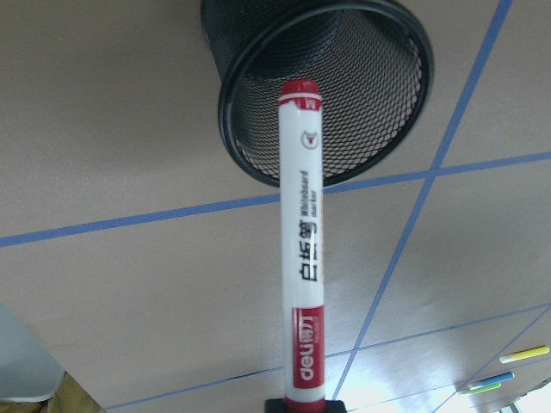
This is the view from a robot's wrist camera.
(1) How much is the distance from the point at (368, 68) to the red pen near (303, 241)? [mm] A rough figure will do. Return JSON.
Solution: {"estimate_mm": 125}
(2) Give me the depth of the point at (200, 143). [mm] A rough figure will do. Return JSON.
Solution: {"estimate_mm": 296}
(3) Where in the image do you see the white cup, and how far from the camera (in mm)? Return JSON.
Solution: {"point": null, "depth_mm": null}
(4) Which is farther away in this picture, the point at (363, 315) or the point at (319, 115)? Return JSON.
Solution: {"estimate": "point at (363, 315)"}
